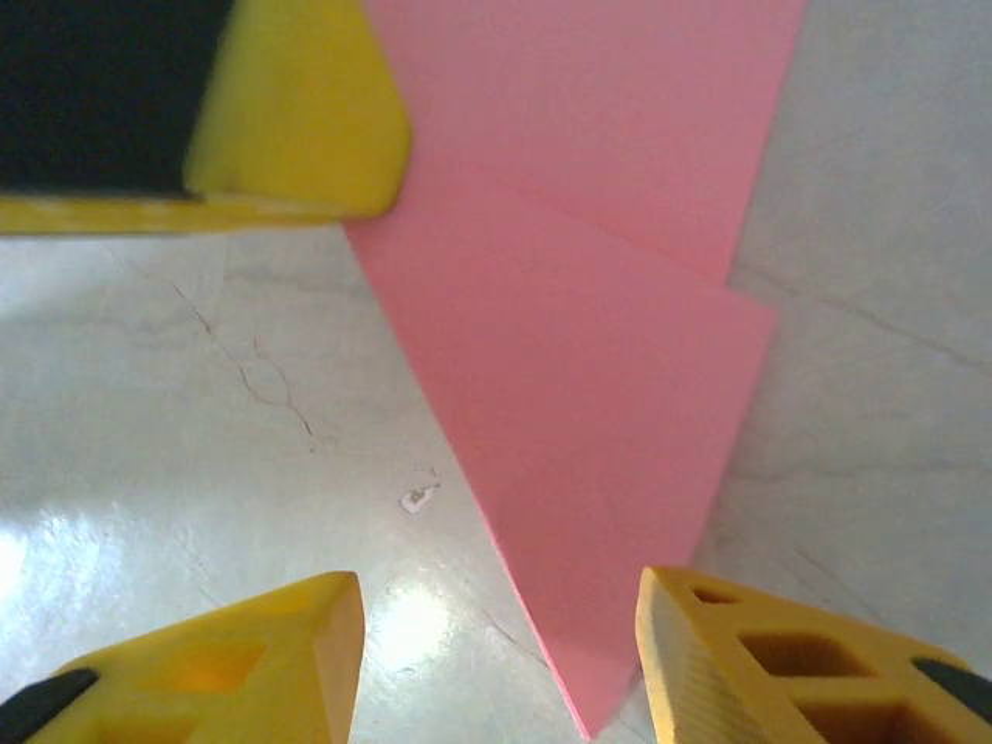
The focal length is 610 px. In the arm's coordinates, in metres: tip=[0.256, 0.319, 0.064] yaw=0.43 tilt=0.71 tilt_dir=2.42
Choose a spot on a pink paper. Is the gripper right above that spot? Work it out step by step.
Pink paper: at (625, 112)
Going straight down, the gripper lands at: (566, 566)
Error right in the picture ≈ 0.018 m
Error up in the picture ≈ 0.106 m
Picture right, in the arm's axes = (cos(yaw), sin(yaw)) = (cos(0.43), sin(0.43)) = (0.909, 0.417)
Picture up, in the arm's axes = (-sin(yaw), cos(yaw)) = (-0.417, 0.909)
Move = error right × picture right + error up × picture up = 0.018 × (0.909, 0.417) + 0.106 × (-0.417, 0.909) = (-0.028, 0.104) m
Target = tip + move = (0.256, 0.319) + (-0.028, 0.104) = (0.228, 0.423) m
Length of the move = √((-0.028)² + 0.104²) = 0.108 m
Lined up (within 0.02 m)? 0.108 ≥ 0.02, so no
